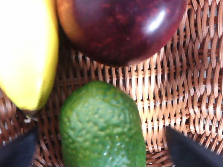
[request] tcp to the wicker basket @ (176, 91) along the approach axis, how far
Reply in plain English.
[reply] The gripper's remaining advance to be level with the wicker basket @ (176, 91) is 1.5 in.
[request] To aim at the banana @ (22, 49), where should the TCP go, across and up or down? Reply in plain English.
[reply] The in-plane displacement between the gripper axis and the banana @ (22, 49) amounts to 1.8 in left and 2.2 in up.
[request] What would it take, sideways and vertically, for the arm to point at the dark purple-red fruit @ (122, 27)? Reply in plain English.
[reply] The sideways and vertical offset from the gripper's axis to the dark purple-red fruit @ (122, 27) is 0.3 in right and 2.7 in up.
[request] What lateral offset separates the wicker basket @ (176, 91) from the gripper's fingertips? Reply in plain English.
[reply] With respect to the gripper tips, the lateral displacement of the wicker basket @ (176, 91) is 2.5 in right.
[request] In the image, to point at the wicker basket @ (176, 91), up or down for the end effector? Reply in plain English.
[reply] Seen from the hand camera, aiming at the wicker basket @ (176, 91) calls for a shift up.
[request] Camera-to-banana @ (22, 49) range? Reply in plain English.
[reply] The range from the camera to the banana @ (22, 49) is 3.8 in.
